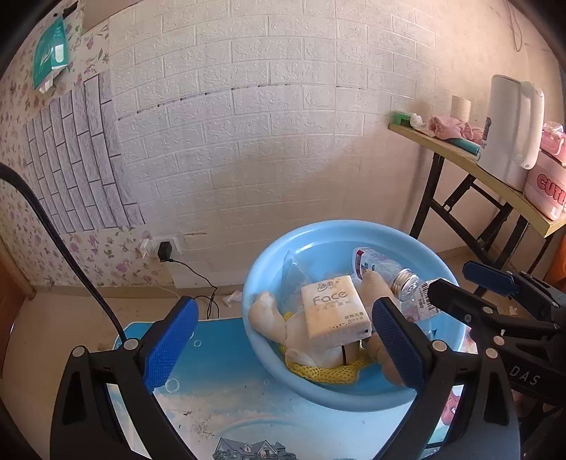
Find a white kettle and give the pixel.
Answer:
(509, 130)

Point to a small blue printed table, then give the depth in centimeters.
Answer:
(226,396), 19.9 centimeters

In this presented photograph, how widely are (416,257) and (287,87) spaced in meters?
0.533

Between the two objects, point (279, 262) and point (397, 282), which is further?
point (279, 262)

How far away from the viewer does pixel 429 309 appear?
0.497 ft

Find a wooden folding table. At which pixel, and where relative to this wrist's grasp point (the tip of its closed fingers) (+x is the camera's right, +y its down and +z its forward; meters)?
[460, 159], offset (0.388, -0.204, 0.207)

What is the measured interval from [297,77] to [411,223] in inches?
30.26

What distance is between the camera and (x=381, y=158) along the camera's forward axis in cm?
66.7

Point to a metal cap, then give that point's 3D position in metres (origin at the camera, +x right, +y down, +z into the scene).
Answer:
(405,283), at (0.121, 0.046, 0.189)

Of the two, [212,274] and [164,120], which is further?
[212,274]

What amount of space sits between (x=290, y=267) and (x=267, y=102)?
483 mm

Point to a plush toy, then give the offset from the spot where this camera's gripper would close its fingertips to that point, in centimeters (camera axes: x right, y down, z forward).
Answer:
(272, 318), offset (-0.9, 3.5, 4.5)

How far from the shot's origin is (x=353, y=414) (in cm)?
17.4

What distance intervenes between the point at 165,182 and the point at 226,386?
2.072 ft

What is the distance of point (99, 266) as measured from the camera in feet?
2.579

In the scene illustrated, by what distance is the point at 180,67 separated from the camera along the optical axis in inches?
16.19

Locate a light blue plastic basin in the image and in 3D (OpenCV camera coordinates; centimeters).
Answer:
(339, 233), at (8.1, -0.4, 30.8)

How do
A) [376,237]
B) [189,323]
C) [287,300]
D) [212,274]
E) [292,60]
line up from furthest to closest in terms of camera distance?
[212,274]
[292,60]
[376,237]
[287,300]
[189,323]

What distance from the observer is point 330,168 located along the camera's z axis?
26.53 inches

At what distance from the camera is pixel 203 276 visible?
35.48 inches

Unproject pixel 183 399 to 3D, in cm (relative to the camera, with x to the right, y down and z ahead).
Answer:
(-12.3, 19.9, 18.8)

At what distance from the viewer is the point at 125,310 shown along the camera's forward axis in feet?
2.834

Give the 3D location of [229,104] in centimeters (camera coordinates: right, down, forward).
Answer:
(-15.2, -36.7, 51.2)
